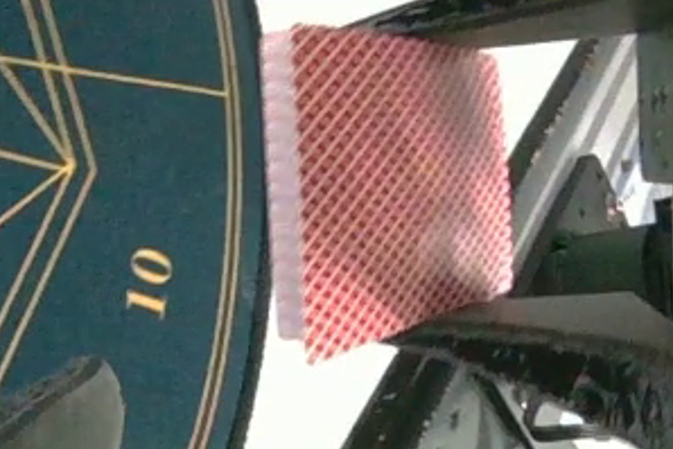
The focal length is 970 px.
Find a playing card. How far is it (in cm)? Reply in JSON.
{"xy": [389, 197], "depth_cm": 20.2}
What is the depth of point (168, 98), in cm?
35.1
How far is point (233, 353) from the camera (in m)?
0.36
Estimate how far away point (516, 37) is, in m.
0.22
